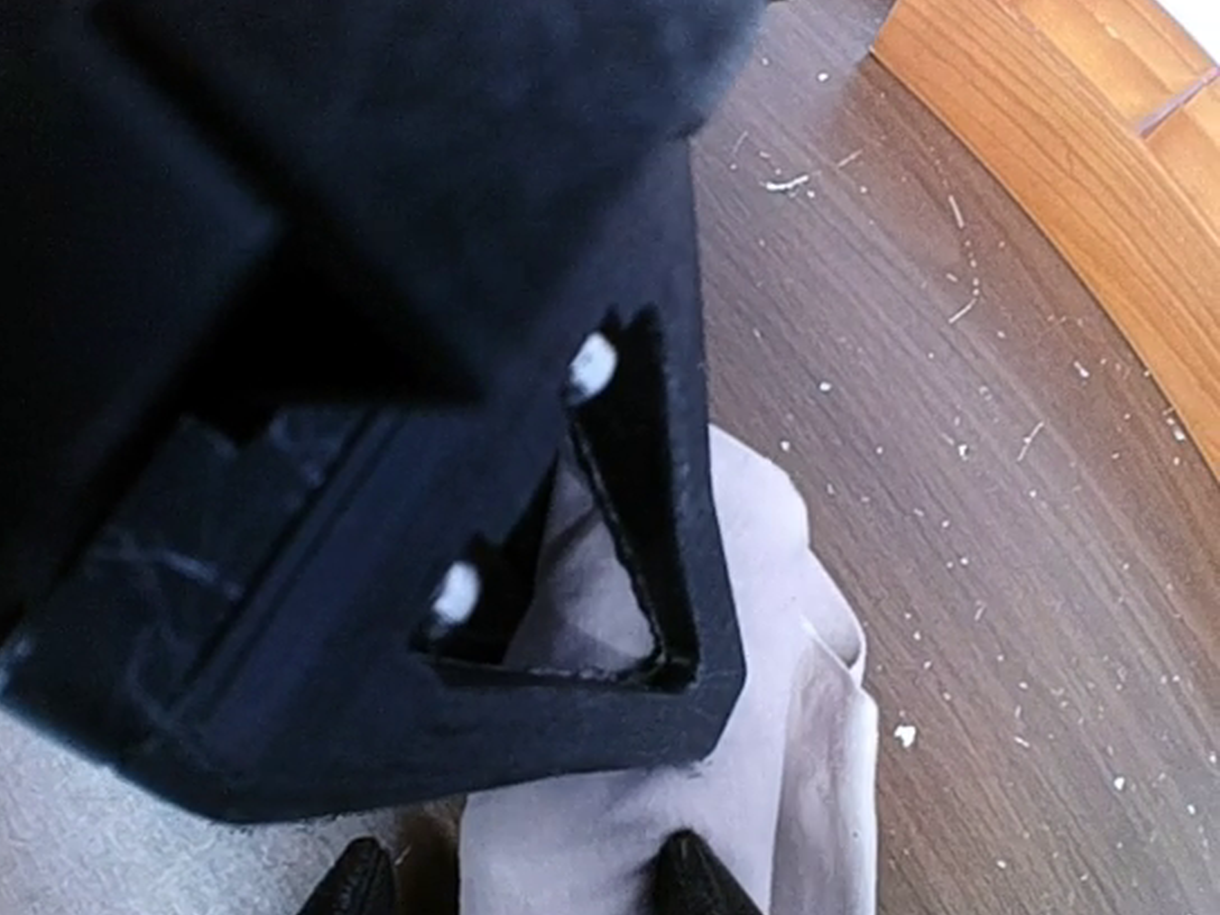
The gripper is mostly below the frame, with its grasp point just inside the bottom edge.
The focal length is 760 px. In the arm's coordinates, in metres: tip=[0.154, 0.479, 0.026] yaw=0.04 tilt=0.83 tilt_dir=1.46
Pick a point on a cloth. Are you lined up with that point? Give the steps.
Cloth: pixel (555, 853)
Where the gripper would land if lowered vertically: (525, 874)
Offset right in the image ≈ 0.004 m
Offset up in the image ≈ 0.003 m
Image right, in the arm's axes = (cos(yaw), sin(yaw)) = (cos(0.04), sin(0.04)) = (0.999, 0.040)
Image up, in the arm's axes = (-sin(yaw), cos(yaw)) = (-0.040, 0.999)
Move = offset right · image right + offset up · image up = 0.004 · (0.999, 0.040) + 0.003 · (-0.040, 0.999) = (0.004, 0.003) m
New position = tip + move = (0.154, 0.479) + (0.004, 0.003) = (0.158, 0.482) m
Distance to move = √(0.004² + 0.003²) = 0.005 m
Lined up (within 0.02 m)? 0.005 < 0.02, so yes
